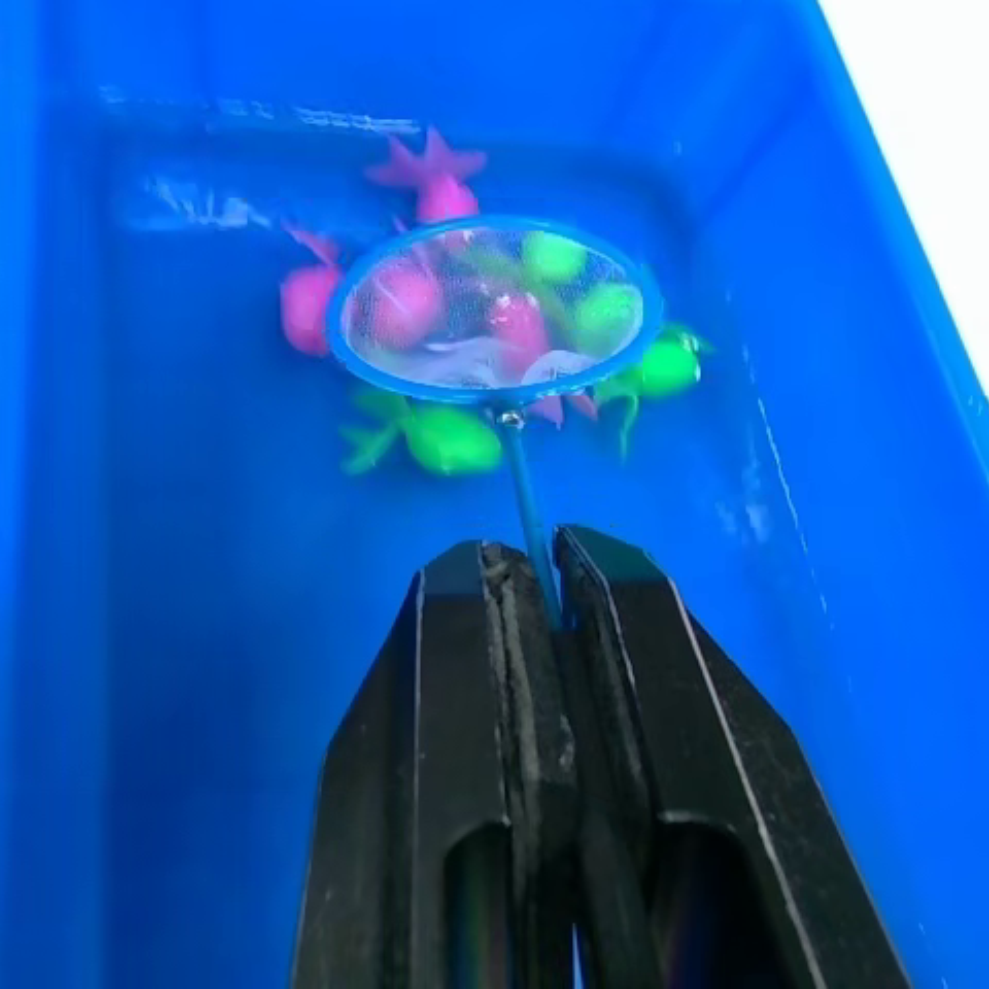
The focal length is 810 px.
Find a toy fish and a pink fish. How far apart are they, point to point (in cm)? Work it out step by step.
Toy fish: pixel (433, 174), depth ≈ 22.7 cm
Pink fish: pixel (305, 289), depth ≈ 20.0 cm
Gap across the image ≈ 5.0 cm
Depth gap = 22.7 - 20.0 = 2.7 cm
Straight-line distance = sqrt(gap across the image^2 + depth gap^2) = sqrt(5.0^2 + 2.7^2) = 5.7 cm
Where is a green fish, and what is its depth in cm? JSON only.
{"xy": [452, 444], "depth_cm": 19.0}
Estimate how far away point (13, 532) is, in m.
0.109
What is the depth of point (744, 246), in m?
0.230
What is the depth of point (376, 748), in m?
0.062
